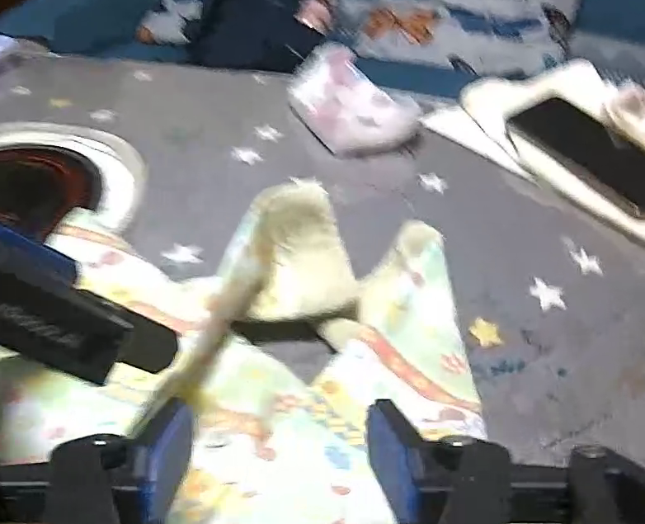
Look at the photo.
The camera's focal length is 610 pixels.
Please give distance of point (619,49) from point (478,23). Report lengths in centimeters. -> around 46.2 cm
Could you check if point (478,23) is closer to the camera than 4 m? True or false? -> true
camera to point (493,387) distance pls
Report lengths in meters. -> around 0.309 m
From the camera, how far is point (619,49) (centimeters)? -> around 163.1 cm
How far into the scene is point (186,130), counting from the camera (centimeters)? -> around 53.9 cm
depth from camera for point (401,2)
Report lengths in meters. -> around 1.692 m
